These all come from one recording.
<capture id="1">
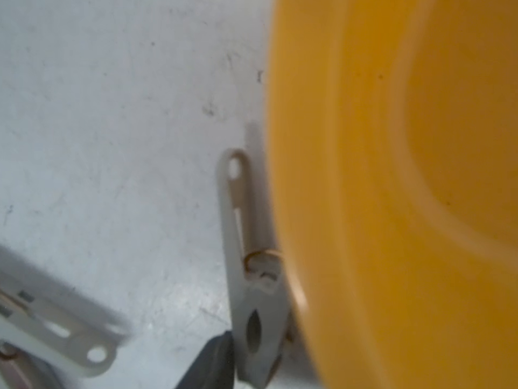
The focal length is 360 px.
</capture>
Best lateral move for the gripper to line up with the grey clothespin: left.
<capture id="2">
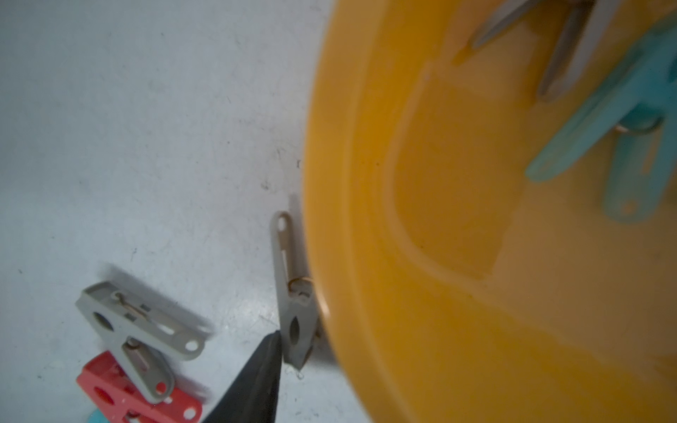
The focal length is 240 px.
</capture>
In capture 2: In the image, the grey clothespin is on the left.
